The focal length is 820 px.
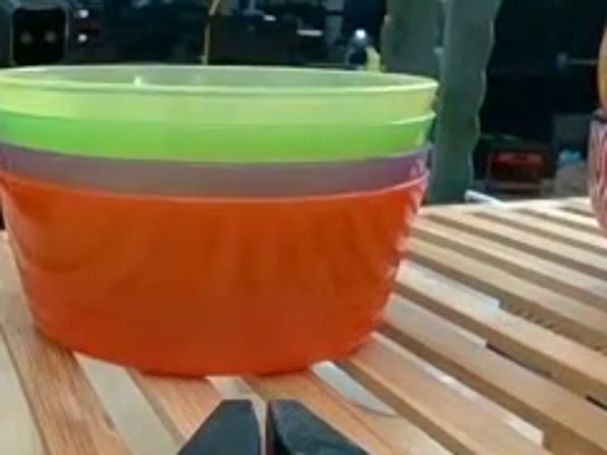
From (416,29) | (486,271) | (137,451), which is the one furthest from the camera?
(416,29)

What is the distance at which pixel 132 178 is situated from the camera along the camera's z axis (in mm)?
174

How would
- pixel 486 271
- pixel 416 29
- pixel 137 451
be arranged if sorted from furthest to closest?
pixel 416 29
pixel 486 271
pixel 137 451

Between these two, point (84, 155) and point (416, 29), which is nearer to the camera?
point (84, 155)

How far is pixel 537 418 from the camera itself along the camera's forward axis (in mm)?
196

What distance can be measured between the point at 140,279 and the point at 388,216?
0.059 metres

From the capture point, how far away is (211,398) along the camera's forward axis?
7.45 inches

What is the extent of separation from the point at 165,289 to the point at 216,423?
0.093 meters

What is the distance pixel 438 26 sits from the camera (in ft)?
1.760

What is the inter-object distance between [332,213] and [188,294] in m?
0.037

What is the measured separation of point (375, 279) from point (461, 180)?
1.265 feet

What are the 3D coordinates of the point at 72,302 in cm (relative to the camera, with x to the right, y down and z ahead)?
(-5.7, 1.8, 19.6)

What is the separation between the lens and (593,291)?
291mm

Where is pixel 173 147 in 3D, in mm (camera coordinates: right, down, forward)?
(-27, -16, 171)

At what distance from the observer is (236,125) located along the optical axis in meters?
0.170

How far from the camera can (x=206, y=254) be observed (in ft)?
0.593

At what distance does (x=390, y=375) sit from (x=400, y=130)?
6.2 centimetres

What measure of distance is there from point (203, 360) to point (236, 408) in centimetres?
9.7

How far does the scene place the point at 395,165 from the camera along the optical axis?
192 mm

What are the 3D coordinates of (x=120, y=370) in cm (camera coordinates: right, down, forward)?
(-4.6, 3.5, 19.9)

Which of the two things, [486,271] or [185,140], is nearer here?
[185,140]

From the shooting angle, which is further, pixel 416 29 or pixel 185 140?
pixel 416 29

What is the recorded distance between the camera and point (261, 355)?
0.650 feet
